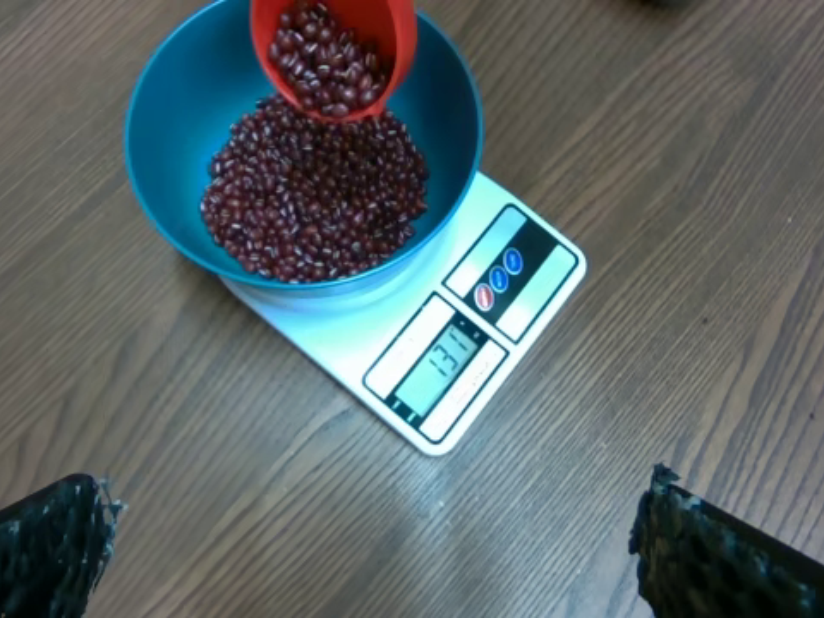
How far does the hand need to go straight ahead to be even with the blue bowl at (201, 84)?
25.0 cm
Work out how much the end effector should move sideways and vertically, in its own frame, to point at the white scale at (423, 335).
2.5 cm right, 7.8 cm down
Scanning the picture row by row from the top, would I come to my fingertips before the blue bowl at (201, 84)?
no
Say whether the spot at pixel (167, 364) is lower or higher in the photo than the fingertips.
higher
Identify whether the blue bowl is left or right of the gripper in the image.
left
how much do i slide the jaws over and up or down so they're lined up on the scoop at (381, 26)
0.1 cm right, 7.6 cm up
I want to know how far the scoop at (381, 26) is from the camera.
20.4 cm
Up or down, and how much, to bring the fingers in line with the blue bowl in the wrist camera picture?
5.0 cm up
